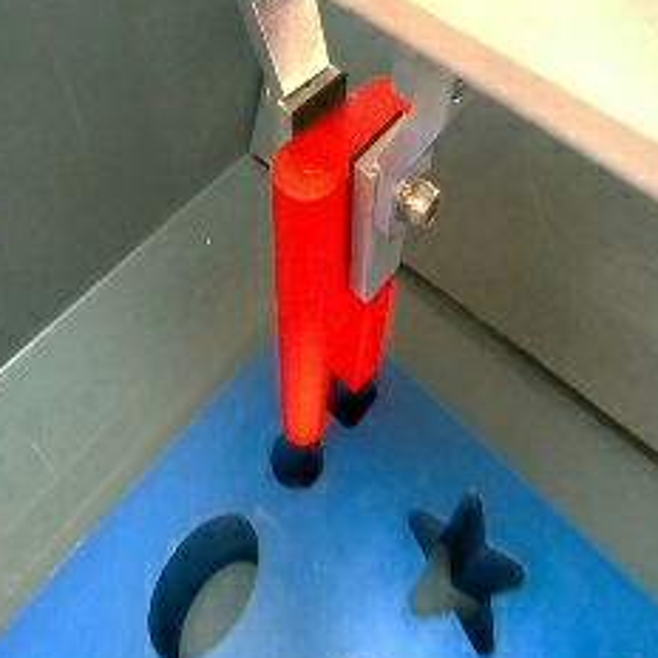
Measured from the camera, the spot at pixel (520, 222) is 26.9 cm away.
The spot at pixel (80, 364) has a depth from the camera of 26.2 cm.
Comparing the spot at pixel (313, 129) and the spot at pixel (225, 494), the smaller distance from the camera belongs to the spot at pixel (313, 129).
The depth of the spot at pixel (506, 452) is 24.9 cm.
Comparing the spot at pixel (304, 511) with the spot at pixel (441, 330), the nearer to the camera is the spot at pixel (304, 511).
